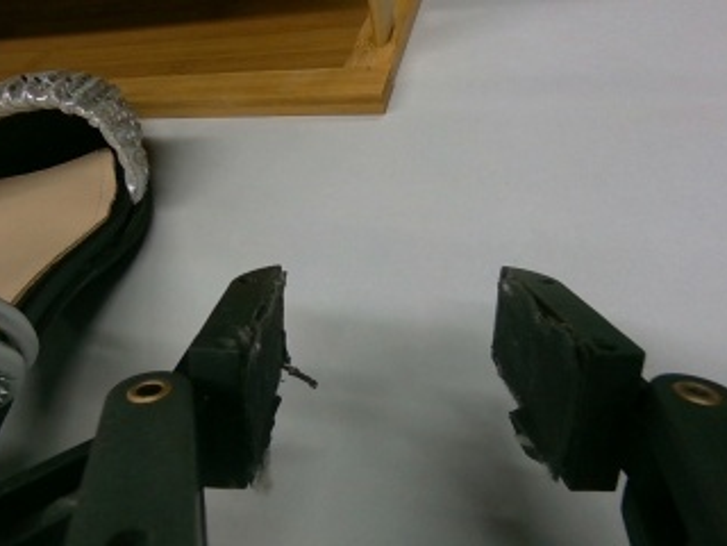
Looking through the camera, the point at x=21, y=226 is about 16.7 centimeters away.
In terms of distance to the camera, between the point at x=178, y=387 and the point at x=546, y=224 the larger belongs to the point at x=546, y=224.
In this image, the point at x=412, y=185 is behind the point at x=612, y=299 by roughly 3.8 centimeters.
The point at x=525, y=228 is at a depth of 15.1 centimeters.
